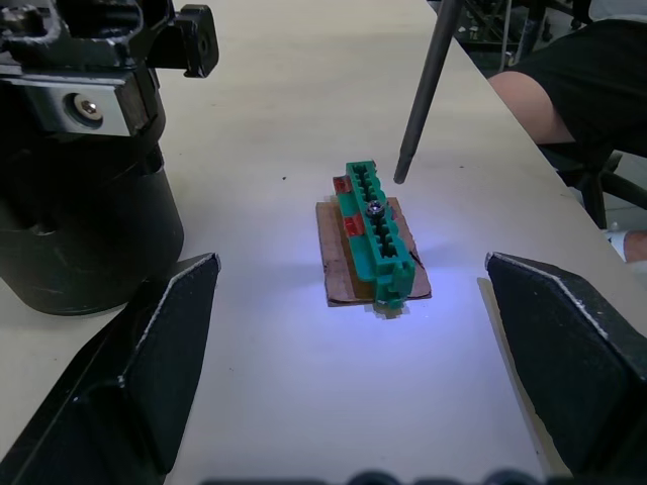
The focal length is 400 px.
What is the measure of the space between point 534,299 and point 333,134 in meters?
0.107

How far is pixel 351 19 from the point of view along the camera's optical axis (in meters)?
0.266

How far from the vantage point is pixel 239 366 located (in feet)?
0.305

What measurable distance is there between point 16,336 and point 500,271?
0.120 metres

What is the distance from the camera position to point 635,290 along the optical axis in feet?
0.350

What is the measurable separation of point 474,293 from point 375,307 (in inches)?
1.08

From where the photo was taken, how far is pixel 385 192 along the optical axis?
5.37 inches

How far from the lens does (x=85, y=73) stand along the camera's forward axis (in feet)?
0.204

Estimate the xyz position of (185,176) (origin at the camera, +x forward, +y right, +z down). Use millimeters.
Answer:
(144, -50, -23)

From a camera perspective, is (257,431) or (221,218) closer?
(257,431)

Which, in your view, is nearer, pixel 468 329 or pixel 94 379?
pixel 94 379

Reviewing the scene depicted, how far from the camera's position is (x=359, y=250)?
0.107 metres

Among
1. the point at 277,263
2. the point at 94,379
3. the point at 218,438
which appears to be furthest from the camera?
the point at 277,263

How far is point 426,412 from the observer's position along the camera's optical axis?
8.6 centimetres

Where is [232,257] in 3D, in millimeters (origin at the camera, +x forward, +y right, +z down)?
(117, -27, 5)

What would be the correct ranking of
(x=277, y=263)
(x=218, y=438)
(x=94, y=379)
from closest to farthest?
(x=94, y=379), (x=218, y=438), (x=277, y=263)

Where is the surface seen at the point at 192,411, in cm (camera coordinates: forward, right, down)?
(8.5, -2.8, 3.7)

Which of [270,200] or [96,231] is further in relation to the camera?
[270,200]

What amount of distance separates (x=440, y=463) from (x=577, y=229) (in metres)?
0.086

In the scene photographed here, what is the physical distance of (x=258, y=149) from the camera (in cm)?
15.6

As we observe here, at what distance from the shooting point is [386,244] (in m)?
0.101

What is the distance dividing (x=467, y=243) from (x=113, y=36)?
0.101 metres

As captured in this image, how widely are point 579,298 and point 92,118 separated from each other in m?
0.089
